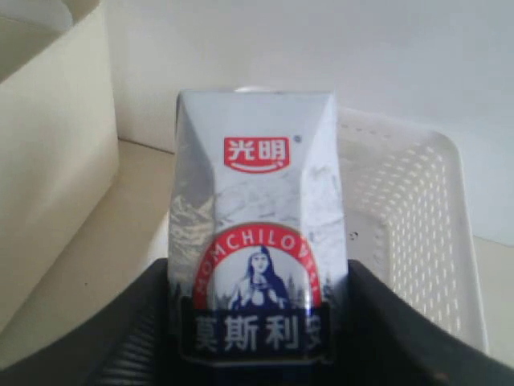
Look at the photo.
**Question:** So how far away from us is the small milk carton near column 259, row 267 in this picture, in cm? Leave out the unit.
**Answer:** 8.9

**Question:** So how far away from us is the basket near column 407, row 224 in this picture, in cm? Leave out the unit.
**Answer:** 26.8

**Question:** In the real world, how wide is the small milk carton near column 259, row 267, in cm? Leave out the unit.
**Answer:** 4.4

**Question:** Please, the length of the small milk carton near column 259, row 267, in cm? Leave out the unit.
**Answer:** 6.6

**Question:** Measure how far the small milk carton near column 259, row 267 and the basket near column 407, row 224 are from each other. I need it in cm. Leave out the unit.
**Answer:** 20.6

